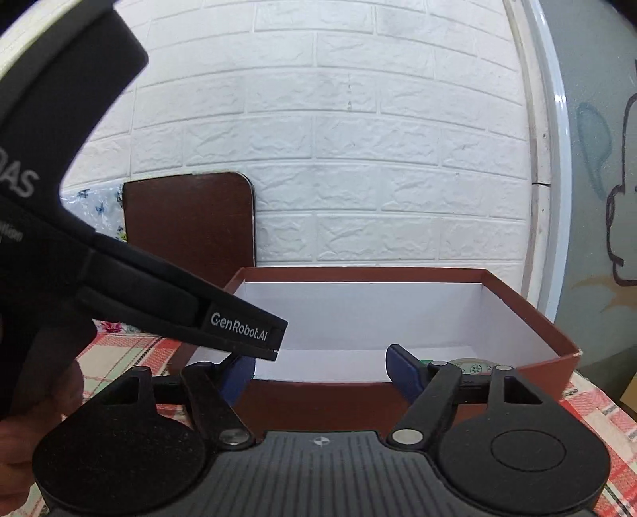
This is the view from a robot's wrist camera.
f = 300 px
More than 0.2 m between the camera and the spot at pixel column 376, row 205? Yes
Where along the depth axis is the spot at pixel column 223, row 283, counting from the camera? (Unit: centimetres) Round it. Approximately 41 cm.
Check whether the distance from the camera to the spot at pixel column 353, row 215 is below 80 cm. Yes
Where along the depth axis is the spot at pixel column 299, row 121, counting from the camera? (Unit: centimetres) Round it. Estimated at 38 cm.
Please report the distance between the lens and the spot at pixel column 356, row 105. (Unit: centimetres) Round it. Close to 38 cm.
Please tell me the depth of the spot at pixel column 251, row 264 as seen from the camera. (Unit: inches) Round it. Close to 16 in.
